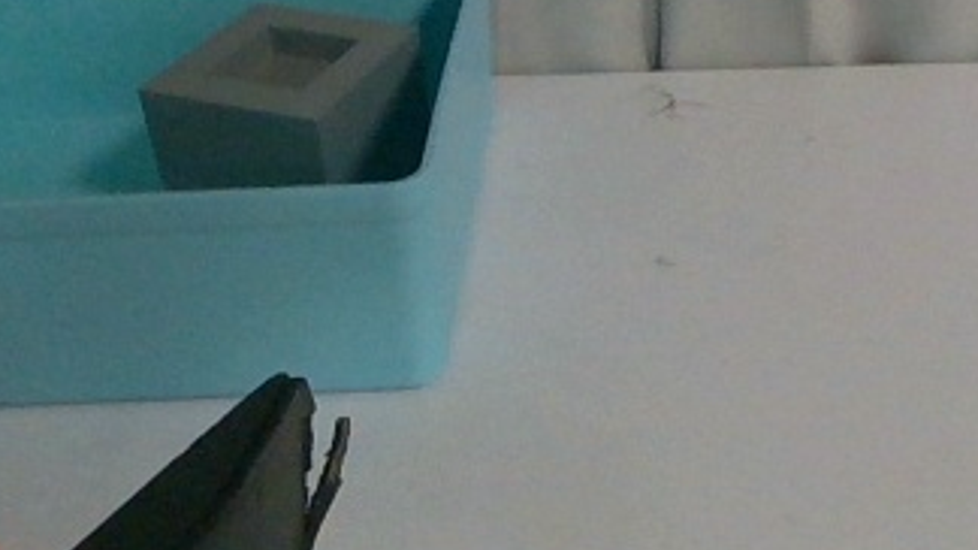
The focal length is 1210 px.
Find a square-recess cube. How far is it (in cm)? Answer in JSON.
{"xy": [294, 98], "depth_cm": 50.0}
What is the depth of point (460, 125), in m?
0.50
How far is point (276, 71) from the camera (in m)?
0.54
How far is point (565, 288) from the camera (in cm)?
52.8
